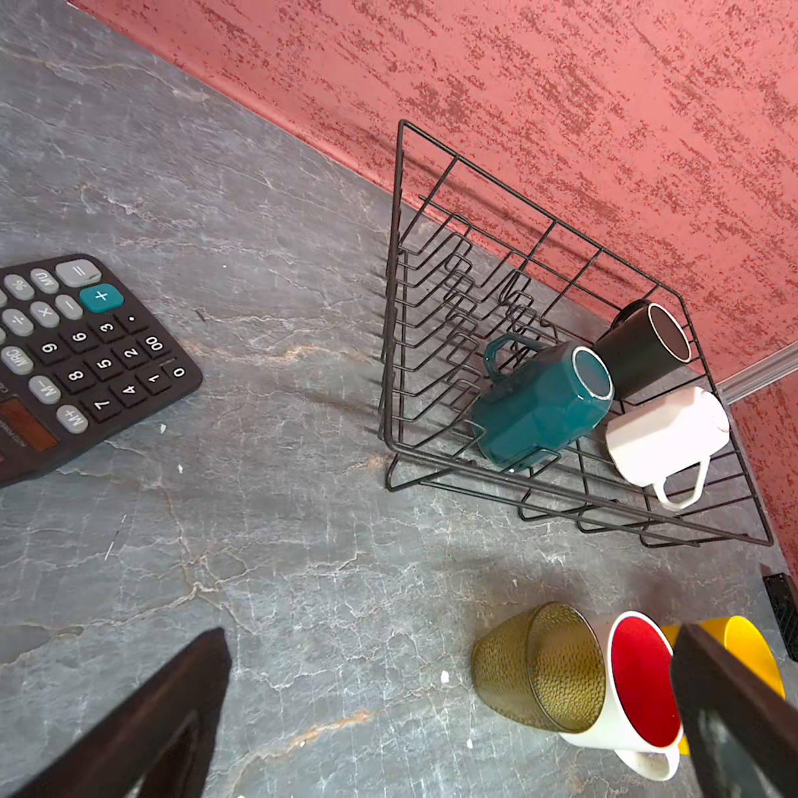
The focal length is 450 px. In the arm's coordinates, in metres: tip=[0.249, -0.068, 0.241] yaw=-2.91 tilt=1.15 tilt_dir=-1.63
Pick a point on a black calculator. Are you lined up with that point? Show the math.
Black calculator: at (3, 360)
Going straight down, the gripper lands at: (225, 703)
Offset right in the picture: about -0.160 m
Offset up in the picture: about 0.149 m
Picture right, in the arm's axes = (cos(yaw), sin(yaw)) = (cos(-2.91), sin(-2.91)) = (-0.973, -0.230)
Picture up, in the arm's axes = (-sin(yaw), cos(yaw)) = (0.230, -0.973)
Move = offset right * picture right + offset up * picture up = -0.160 * (-0.973, -0.230) + 0.149 * (0.230, -0.973) = (0.190, -0.108) m
New position = tip + move = (0.249, -0.068) + (0.190, -0.108) = (0.439, -0.176) m
Distance to move = sqrt(0.190^2 + (-0.108)^2) = 0.219 m
Lined up (within 0.02 m)? 0.219 >= 0.02, so no
